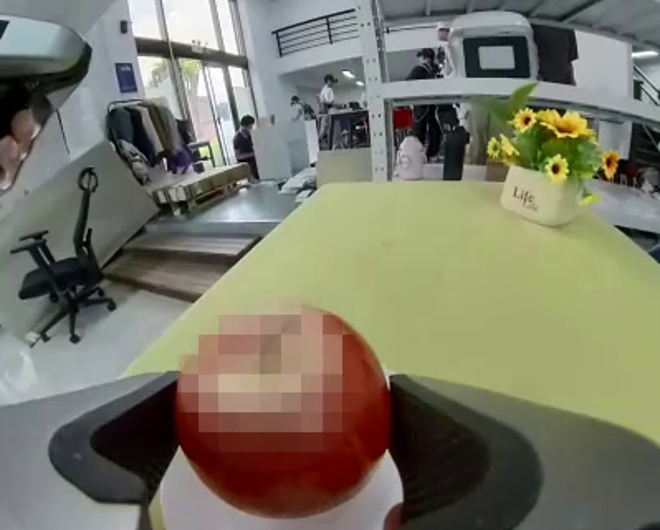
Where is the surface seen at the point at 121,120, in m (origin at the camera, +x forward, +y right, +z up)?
(2.075, -2.425, 1.762)

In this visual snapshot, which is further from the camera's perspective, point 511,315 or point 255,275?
point 255,275

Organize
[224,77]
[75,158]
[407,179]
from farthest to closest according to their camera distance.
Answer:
1. [224,77]
2. [75,158]
3. [407,179]

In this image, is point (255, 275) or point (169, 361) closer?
point (169, 361)

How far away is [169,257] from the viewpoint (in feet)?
6.20

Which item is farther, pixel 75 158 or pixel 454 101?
pixel 75 158

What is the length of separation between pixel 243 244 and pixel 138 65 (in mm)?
3390

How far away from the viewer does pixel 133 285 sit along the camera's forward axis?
1726mm

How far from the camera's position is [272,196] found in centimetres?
251.8

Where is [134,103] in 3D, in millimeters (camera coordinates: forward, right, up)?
(2238, -2422, 2106)

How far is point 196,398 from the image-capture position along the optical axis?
0.06 meters

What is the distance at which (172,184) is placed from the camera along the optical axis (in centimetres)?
253.1

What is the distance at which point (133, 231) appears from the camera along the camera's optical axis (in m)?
2.21

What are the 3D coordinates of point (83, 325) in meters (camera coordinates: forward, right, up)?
(1.360, -1.895, -0.508)

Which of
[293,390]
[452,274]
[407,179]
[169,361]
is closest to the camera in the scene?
[293,390]

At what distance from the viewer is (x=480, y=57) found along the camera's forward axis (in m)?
0.65

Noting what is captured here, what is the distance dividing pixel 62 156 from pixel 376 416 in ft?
11.12

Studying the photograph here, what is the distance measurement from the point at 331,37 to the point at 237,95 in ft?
8.78

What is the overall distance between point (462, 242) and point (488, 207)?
16.7cm

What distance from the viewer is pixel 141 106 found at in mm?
2242

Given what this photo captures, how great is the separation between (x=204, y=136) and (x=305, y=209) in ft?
16.28

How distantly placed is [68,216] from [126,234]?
2.120 feet

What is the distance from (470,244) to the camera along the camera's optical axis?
31.9 cm
